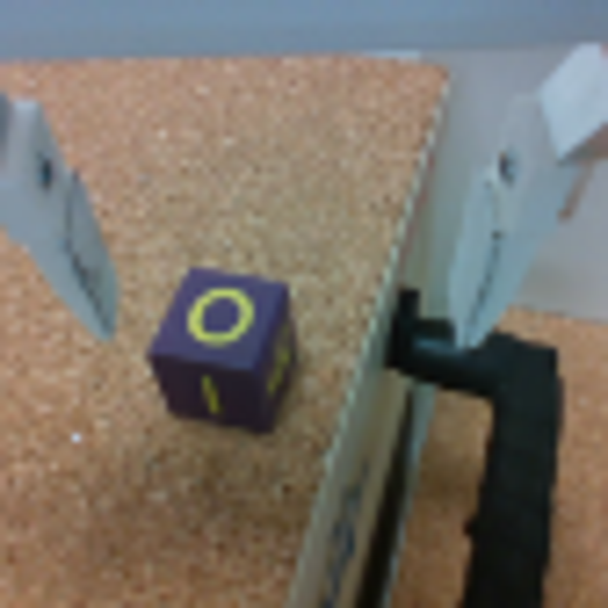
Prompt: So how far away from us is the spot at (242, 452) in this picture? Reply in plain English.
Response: The spot at (242, 452) appears at a camera distance of 237 millimeters.

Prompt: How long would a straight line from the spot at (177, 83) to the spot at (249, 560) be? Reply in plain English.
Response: The Euclidean distance from the spot at (177, 83) to the spot at (249, 560) measures 244 millimeters.

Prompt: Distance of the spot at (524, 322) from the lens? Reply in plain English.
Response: The spot at (524, 322) is at a depth of 550 millimeters.

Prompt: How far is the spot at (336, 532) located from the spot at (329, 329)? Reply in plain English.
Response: The estimated distance from the spot at (329, 329) to the spot at (336, 532) is 82 millimeters.

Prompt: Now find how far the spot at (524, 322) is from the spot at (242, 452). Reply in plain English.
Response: distance from the spot at (242, 452) to the spot at (524, 322) is roughly 359 millimeters

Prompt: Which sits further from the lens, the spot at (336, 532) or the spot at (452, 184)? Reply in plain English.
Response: Seen from the camera, of the spot at (452, 184) and the spot at (336, 532) the further one is the spot at (452, 184).

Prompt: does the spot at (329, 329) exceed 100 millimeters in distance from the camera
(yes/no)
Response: yes

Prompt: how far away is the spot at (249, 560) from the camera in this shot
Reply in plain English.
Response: The spot at (249, 560) is at a depth of 215 millimeters.

